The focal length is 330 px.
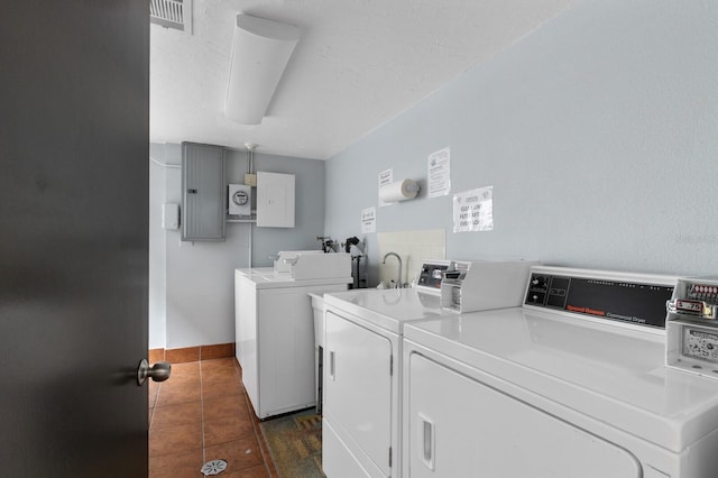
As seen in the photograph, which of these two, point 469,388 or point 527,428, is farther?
point 469,388

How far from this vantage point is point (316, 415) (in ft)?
8.13

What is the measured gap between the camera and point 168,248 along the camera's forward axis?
3439 millimetres

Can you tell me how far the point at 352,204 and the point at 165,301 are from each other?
7.13 ft

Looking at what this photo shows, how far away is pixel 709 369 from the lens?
0.74 meters

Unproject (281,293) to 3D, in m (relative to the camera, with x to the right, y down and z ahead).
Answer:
(-0.57, 0.40, 2.44)

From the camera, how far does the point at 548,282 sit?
1.38 metres

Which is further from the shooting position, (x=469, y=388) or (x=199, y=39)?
(x=199, y=39)

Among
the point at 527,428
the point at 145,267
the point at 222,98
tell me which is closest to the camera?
the point at 527,428

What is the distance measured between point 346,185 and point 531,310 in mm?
2445

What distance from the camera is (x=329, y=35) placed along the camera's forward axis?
163 centimetres

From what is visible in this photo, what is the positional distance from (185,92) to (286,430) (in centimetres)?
239

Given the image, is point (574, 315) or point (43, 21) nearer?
point (43, 21)

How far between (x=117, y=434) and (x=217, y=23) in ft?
5.42

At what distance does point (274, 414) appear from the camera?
2428mm

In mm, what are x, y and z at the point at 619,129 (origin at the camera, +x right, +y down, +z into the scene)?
(973, -408, 1249)

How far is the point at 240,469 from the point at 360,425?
967mm

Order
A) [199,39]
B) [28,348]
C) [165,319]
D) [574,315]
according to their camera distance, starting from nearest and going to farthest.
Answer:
[28,348] → [574,315] → [199,39] → [165,319]

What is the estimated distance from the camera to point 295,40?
1.59 m

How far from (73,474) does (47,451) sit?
0.10 meters

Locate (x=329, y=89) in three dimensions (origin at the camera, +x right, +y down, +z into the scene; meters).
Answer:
(-0.20, -0.99, 2.20)

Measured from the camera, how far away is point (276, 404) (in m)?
2.43

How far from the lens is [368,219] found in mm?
3033
